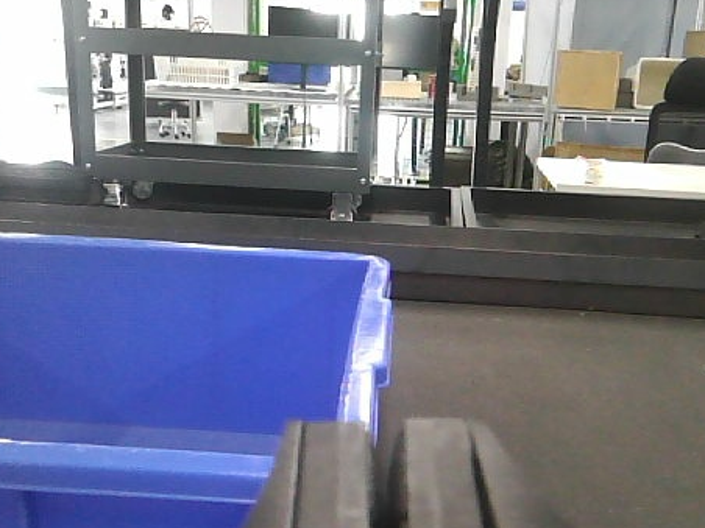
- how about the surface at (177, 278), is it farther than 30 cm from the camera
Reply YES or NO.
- YES
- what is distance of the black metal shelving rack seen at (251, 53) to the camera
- 164.7 cm
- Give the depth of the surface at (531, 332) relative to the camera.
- 95.6 cm
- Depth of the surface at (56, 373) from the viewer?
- 68.8 cm
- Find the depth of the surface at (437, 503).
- 9.1 cm
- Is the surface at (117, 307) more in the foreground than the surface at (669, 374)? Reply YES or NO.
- YES
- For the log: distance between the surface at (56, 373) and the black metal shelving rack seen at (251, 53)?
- 110.3 cm
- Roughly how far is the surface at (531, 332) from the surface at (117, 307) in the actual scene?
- 51.4 cm
